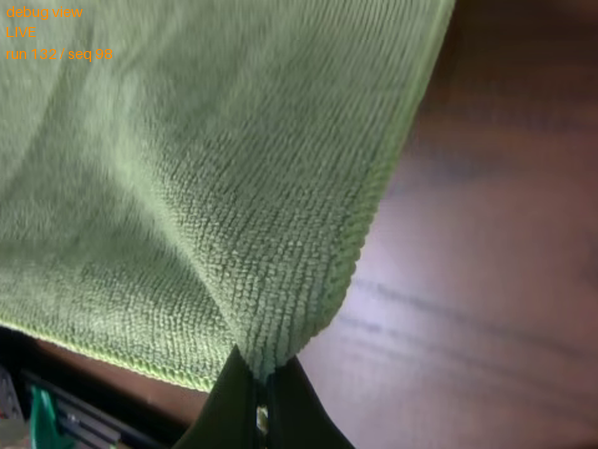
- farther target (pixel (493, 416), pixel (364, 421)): pixel (364, 421)
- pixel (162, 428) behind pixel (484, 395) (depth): 108 mm
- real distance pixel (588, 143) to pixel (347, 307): 110 mm
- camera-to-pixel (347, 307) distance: 194 mm
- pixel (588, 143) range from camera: 136 mm
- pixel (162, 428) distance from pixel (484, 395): 223 mm
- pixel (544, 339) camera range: 162 mm
